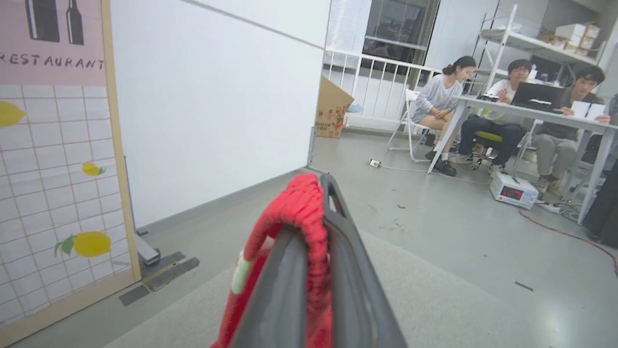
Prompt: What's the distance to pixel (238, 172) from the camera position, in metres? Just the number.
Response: 1.210

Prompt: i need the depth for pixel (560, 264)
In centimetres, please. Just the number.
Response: 120.2

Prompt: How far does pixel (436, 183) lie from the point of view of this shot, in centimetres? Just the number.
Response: 203.9

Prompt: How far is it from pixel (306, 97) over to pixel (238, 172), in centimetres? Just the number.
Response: 62.5

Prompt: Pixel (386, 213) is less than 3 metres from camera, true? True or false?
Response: True

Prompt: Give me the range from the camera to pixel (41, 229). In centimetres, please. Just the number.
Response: 52.1

